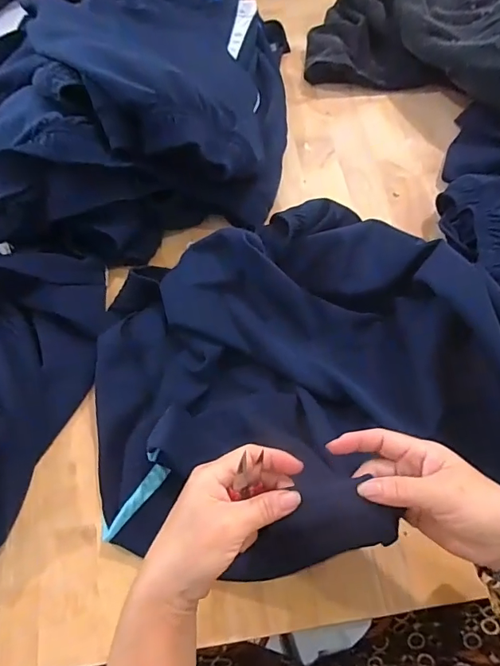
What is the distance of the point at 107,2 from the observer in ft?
1.960

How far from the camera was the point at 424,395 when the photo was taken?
17.40 inches

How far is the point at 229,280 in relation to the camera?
19.86 inches

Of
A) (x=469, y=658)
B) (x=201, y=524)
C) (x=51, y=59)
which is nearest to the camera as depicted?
(x=201, y=524)

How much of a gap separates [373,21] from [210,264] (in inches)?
19.88

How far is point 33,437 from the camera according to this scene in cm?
46.9

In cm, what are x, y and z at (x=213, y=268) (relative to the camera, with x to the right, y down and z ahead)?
(-3.9, -6.9, 50.4)

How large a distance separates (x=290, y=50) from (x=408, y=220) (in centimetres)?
38.2

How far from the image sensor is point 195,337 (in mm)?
507

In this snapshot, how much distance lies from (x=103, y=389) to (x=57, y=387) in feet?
0.204

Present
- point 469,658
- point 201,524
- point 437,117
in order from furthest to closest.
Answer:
1. point 437,117
2. point 469,658
3. point 201,524

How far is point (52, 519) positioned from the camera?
452mm

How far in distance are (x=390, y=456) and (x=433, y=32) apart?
1.967 feet

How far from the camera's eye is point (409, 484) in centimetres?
30.3

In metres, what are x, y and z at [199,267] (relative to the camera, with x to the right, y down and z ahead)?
(-0.055, -0.070, 0.505)

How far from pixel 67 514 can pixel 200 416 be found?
166 millimetres

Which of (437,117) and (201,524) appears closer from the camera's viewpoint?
(201,524)

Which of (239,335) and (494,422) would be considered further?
(239,335)

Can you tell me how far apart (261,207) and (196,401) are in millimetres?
279

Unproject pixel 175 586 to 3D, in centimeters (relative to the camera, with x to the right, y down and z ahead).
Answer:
(-4.9, 16.7, 28.9)

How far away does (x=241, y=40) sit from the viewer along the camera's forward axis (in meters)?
0.720

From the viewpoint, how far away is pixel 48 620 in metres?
0.407

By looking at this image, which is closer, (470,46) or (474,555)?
(474,555)
